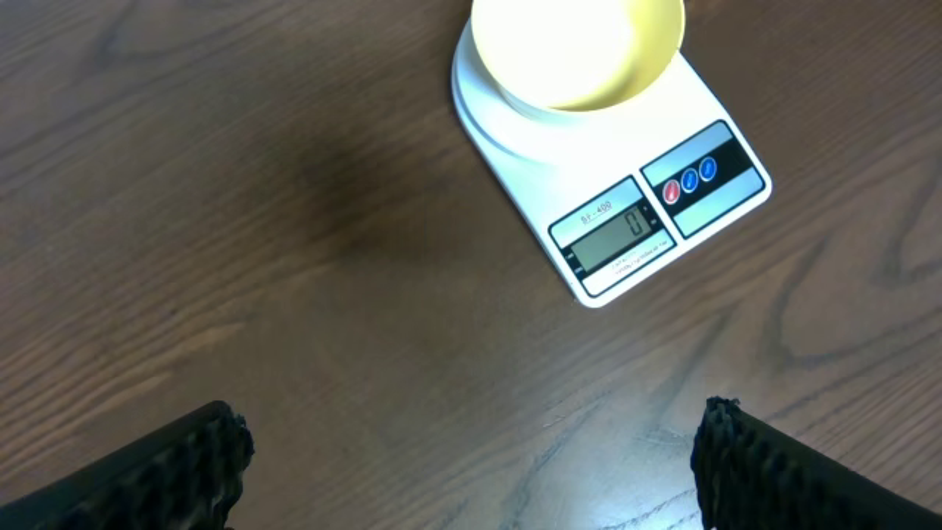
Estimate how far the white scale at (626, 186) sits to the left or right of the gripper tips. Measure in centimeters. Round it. right 10 centimetres
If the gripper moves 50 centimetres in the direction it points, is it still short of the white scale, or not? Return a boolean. false
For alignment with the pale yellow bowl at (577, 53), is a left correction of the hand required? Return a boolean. false
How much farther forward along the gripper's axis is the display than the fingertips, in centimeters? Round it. 22 centimetres
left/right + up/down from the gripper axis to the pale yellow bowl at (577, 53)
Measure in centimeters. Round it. right 7 centimetres, then up 6 centimetres
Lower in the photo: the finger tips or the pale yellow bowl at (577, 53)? the finger tips
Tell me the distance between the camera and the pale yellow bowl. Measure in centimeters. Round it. 31 centimetres
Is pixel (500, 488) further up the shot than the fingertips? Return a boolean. false
